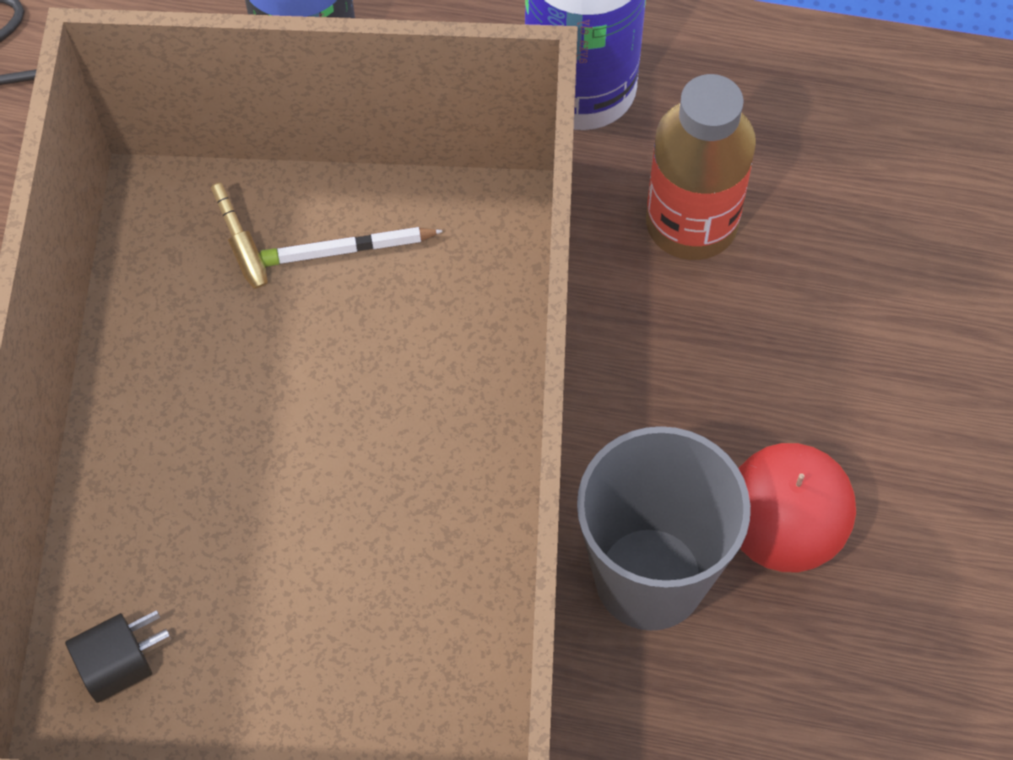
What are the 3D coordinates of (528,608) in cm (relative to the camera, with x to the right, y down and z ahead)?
(1.1, 11.0, 87.5)

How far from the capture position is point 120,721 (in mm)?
851

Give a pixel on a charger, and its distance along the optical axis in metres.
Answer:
(114, 654), 0.838 metres

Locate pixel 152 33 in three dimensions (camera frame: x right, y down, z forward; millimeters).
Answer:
(-174, -171, 891)

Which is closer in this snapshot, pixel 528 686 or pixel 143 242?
pixel 528 686

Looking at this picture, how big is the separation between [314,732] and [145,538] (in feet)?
0.43

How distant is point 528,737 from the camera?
847 mm

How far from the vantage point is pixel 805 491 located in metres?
0.84

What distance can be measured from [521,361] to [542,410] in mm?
30

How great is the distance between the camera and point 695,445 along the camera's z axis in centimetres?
81.7

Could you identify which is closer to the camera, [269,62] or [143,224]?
[269,62]

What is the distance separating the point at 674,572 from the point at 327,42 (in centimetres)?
31.1

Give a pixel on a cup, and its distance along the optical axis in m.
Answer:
[660,523], 0.884 m

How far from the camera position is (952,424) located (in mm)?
919

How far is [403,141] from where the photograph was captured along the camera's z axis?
96.6cm

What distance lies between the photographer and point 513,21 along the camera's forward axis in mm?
1032

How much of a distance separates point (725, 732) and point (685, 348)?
20.3 centimetres

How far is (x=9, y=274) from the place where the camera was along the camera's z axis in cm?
82.4

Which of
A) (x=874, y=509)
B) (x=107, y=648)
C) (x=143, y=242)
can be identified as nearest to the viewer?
(x=107, y=648)
